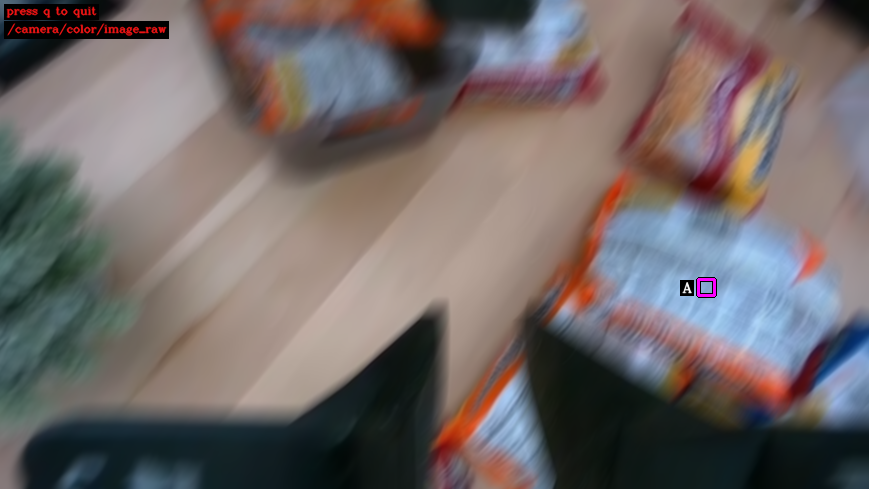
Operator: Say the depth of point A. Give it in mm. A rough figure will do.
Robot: approximately 261 millimeters
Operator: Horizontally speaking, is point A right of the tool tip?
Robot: yes
